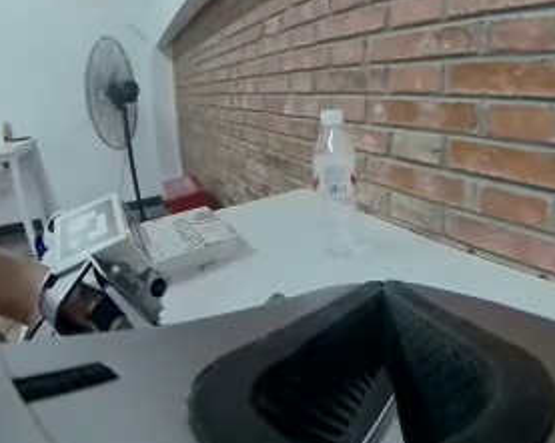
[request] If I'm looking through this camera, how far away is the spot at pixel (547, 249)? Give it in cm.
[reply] 30.3 cm.
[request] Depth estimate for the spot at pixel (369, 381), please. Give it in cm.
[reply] 10.9 cm.
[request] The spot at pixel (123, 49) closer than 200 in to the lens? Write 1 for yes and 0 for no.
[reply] 1
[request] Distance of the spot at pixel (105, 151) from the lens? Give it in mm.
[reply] 2591 mm.
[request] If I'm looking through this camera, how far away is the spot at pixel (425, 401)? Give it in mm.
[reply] 86 mm.
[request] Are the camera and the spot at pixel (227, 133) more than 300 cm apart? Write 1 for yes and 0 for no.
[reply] 0
